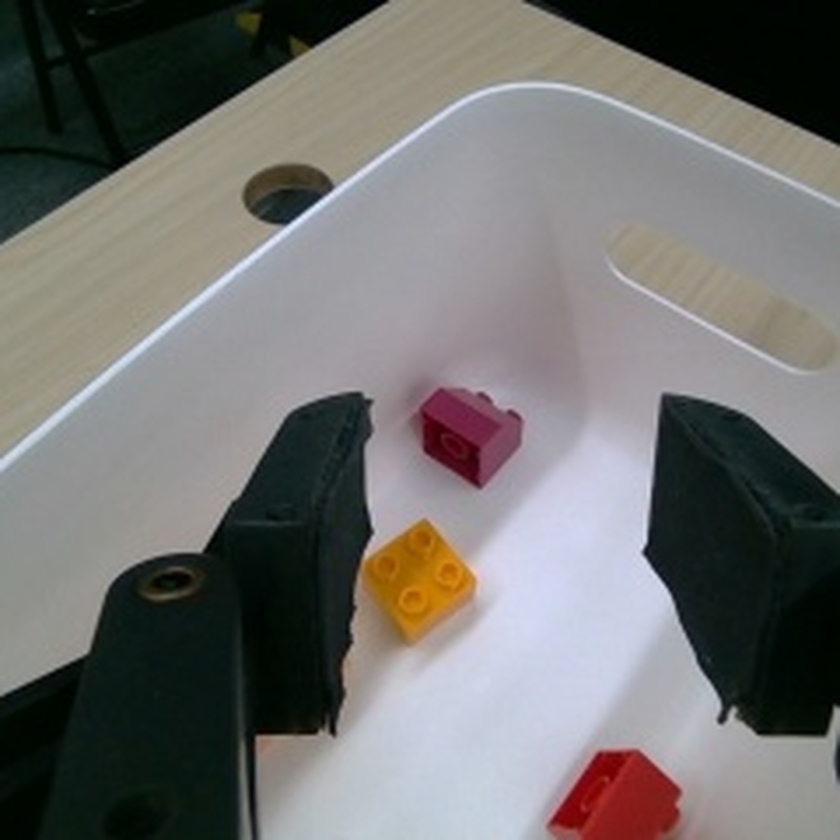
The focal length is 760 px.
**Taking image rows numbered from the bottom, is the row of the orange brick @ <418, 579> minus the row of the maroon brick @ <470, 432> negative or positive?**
Negative

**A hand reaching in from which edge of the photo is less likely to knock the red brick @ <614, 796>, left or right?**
Left

